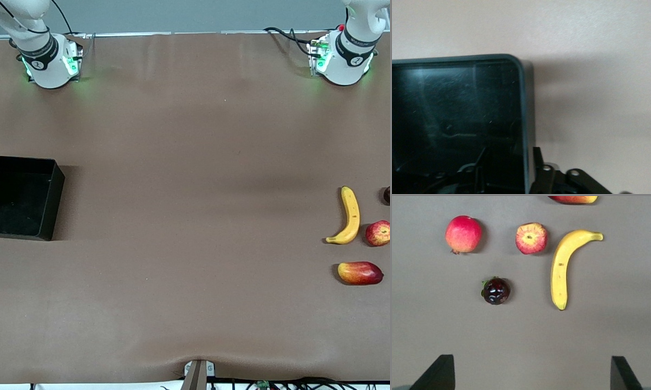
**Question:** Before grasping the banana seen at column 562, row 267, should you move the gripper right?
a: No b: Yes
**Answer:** b

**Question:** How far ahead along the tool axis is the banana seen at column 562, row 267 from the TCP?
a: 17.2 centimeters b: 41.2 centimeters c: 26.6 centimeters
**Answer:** b

